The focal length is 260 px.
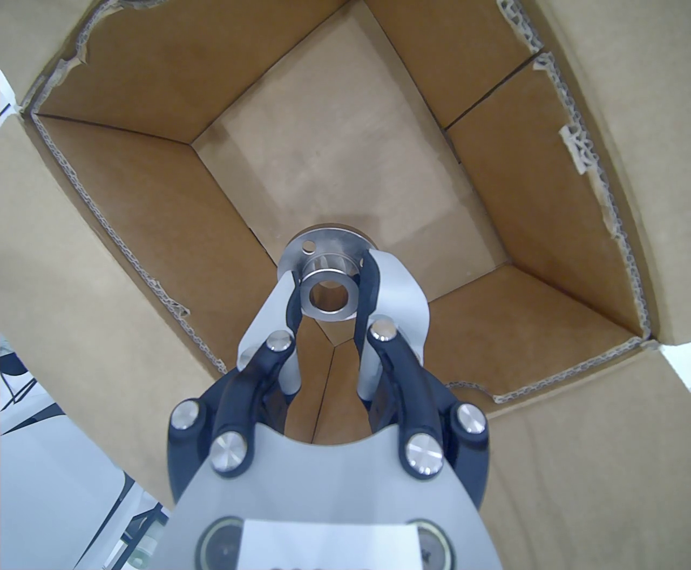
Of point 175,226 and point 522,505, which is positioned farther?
point 175,226

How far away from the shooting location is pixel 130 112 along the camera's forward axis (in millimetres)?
184

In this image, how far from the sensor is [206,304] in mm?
184

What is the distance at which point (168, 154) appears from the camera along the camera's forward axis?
23.2cm

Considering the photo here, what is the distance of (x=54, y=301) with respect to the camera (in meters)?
0.15

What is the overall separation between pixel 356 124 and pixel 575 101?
185 millimetres

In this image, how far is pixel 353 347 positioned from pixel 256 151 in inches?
9.37

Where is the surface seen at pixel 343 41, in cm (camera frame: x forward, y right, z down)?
(22.1, 0.7, -21.3)

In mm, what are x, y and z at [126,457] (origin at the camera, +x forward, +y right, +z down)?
(180, -157, 136)

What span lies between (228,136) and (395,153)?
0.17m

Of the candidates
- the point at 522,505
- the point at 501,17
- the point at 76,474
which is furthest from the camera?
the point at 76,474

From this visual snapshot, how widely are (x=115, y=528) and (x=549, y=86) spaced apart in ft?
1.96

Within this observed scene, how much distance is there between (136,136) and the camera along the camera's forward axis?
0.21 metres

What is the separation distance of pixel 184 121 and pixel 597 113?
0.30 metres

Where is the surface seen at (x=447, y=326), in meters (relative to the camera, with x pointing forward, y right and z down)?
(0.231, 0.101, 0.046)

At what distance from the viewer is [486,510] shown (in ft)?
0.43

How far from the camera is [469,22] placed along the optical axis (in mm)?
115

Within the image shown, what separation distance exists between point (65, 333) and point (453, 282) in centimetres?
32.8

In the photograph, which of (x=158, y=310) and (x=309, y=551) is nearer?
(x=309, y=551)

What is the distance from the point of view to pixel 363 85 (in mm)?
230

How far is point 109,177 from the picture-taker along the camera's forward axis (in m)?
0.17

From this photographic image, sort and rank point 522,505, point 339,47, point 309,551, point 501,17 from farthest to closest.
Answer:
point 339,47 → point 522,505 → point 501,17 → point 309,551

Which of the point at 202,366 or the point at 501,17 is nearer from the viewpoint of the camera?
the point at 501,17
